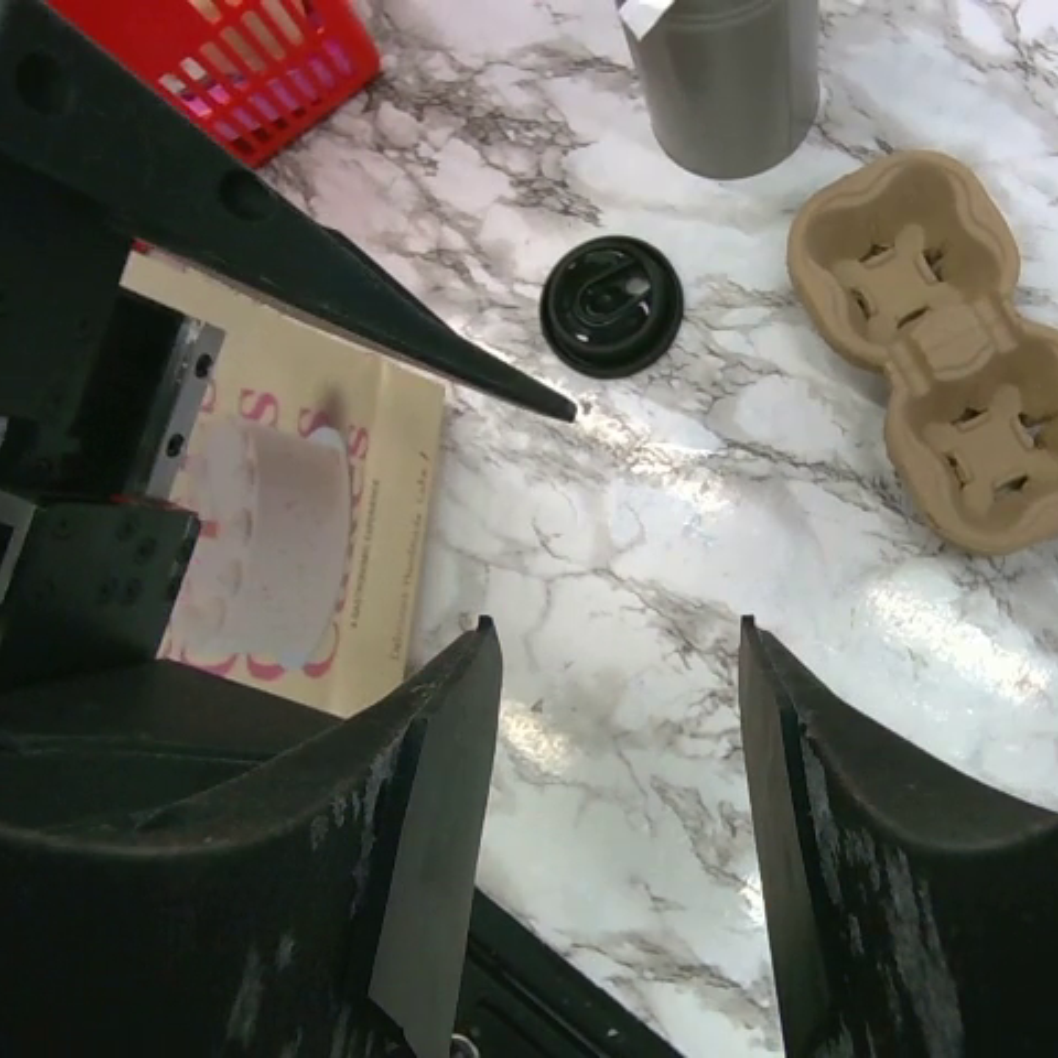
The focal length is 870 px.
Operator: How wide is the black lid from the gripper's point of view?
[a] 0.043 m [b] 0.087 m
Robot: b
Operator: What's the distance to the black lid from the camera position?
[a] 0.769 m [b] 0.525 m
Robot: b
